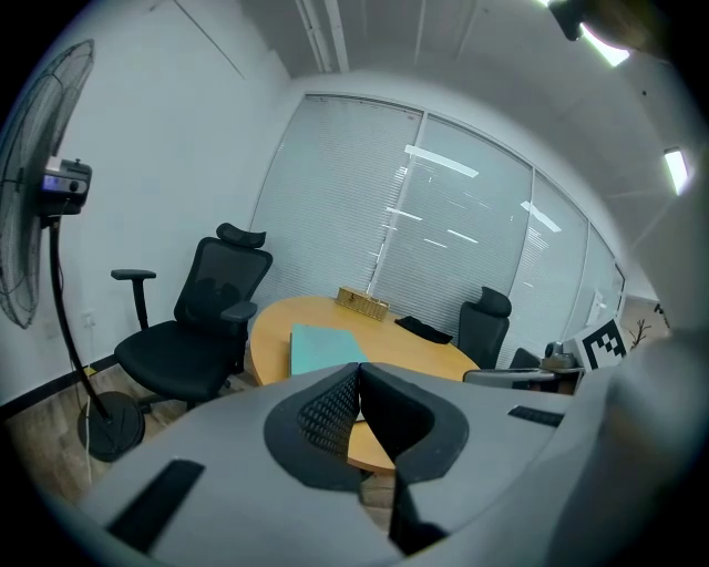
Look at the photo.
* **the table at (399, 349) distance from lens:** 0.62 metres
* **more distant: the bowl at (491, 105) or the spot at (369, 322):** Not in frame
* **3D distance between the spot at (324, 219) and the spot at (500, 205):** 1.33 metres
